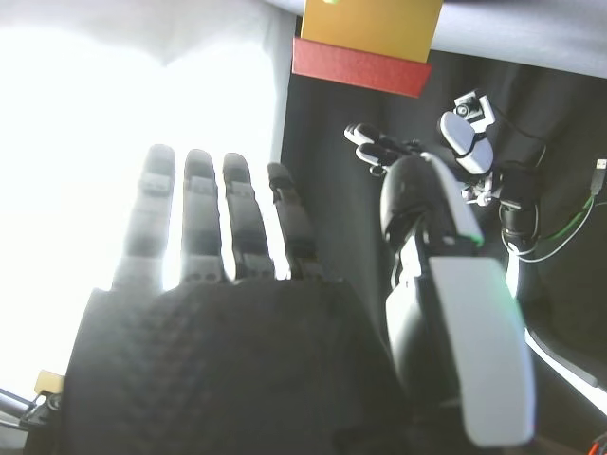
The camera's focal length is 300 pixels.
the depth at the spot at (529, 137), in m? Use a full sentence.
The spot at (529, 137) has a depth from the camera of 0.725 m.
